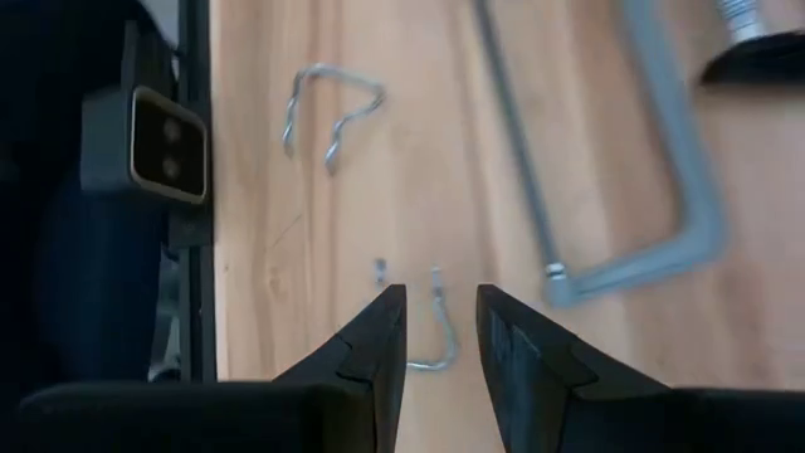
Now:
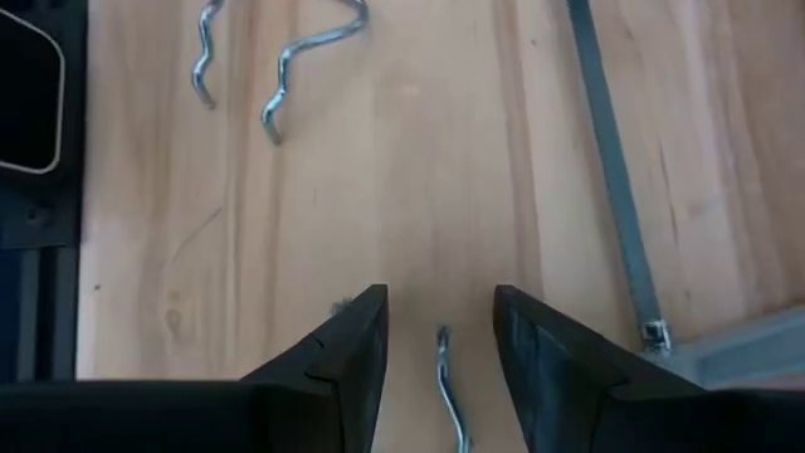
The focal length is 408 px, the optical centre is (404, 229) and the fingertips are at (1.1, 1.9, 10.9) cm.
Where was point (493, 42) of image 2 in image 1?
[458, 108]
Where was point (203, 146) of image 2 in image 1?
[287, 180]
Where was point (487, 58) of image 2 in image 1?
[455, 118]
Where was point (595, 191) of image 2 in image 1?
[522, 194]
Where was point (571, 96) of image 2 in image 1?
[505, 137]
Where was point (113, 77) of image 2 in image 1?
[229, 139]
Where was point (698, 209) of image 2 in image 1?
[580, 199]
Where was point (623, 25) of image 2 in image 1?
[530, 90]
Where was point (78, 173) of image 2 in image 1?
[210, 198]
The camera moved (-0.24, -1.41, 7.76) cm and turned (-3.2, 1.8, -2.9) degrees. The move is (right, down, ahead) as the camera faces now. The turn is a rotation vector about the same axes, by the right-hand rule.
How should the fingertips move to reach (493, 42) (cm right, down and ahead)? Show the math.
Same point in image 1: (458, 108)
Lens distortion: small
Corrected for the turn = (458, 108) rotated by (3.2, -1.8, 2.9) degrees = (453, 86)
Disparity in y = 86 - 42 = 44 px
Pixels from centre = 86 - 229 = -143 px
Depth = (focal length * move down - pixels from centre * move ahead) / disparity = (408 * (-1.41) - (-143) * 7.76) / 44 = (-575.28 - (-1109.68)) / 44 = 534.4 / 44 = 12.1 cm
Right of the camera = (x - centre x) * depth / focal length = (493 - 404) * 12.1 / 408 = 2.6 cm
Down from the camera = (y - centre y) * depth / focal length = (42 - 229) * 12.1 / 408 = -5.5 cm
Offset = (right, down, depth) - fingertips = (2.6, -5.5, 12.1) - (1.1, 1.9, 10.9) = (1.5, -7.4, 1.2) cm
Between the fingers? no
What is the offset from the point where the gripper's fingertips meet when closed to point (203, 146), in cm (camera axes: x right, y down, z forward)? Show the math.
Same point in image 1: (287, 180)
Lens distortion: small
Corrected for the turn = (287, 180) rotated by (3.2, -1.8, 2.9) degrees = (275, 150)
Disparity in x = 275 - 203 = 72 px
Pixels from centre = 275 - 404 = -129 px
Depth = (focal length * move right - pixels from centre * move ahead) / disparity = (408 * (-0.24) - (-129) * 7.76) / 72 = (-97.92 - (-1001.04)) / 72 = 903.12 / 72 = 12.5 cm
Right of the camera = (x - centre x) * depth / focal length = (203 - 404) * 12.5 / 408 = -6.2 cm
Down from the camera = (y - centre y) * depth / focal length = (146 - 229) * 12.5 / 408 = -2.5 cm
Offset = (right, down, depth) - fingertips = (-6.2, -2.5, 12.5) - (1.1, 1.9, 10.9) = (-7.3, -4.4, 1.6) cm
Between the fingers? no
